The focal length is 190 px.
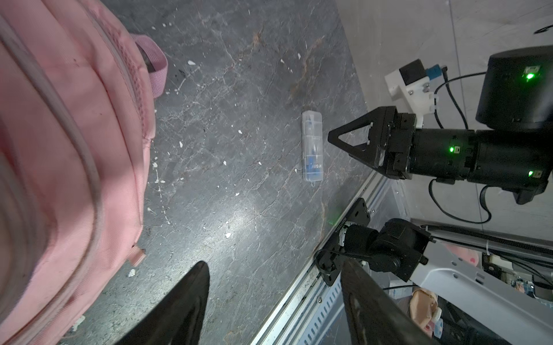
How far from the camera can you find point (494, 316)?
0.256 meters

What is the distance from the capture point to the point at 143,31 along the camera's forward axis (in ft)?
0.738

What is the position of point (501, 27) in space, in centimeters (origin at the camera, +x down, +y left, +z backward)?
(-23.0, -40.6, -34.6)

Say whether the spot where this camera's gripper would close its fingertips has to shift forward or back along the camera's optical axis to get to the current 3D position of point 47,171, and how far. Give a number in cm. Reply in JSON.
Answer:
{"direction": "forward", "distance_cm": 2.5}

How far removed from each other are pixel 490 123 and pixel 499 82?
3.6cm

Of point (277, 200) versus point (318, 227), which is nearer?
point (277, 200)

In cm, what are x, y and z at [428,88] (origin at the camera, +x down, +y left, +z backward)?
(-9.1, -19.8, -25.0)

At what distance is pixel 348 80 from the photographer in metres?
0.473

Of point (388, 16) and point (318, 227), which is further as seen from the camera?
point (388, 16)

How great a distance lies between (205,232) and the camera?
0.261m

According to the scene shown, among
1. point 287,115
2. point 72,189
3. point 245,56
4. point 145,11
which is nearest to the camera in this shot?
point 72,189

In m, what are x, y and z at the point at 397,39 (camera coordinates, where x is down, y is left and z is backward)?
(-0.275, -0.288, -0.458)

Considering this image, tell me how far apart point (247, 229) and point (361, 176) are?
33.6 cm

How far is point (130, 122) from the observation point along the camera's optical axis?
0.155m

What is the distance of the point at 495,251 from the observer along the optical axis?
50.7 centimetres

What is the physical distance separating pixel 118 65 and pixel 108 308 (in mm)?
224

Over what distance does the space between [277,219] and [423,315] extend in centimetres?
63.5

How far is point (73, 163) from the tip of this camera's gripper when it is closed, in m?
0.152

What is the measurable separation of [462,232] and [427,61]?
46.8cm

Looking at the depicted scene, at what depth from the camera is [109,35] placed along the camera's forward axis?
0.155 meters

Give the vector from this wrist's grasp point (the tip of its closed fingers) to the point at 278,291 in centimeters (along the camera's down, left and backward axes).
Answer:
(15.4, -0.6, -23.8)

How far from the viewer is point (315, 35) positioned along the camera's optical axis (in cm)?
40.3

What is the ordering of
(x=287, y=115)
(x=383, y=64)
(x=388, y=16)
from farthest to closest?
(x=383, y=64)
(x=388, y=16)
(x=287, y=115)

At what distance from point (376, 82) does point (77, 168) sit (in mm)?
615

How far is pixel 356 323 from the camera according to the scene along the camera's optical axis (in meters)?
0.081

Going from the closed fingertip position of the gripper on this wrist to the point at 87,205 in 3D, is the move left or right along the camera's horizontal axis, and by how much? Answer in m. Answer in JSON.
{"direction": "left", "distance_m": 0.133}

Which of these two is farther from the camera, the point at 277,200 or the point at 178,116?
the point at 277,200
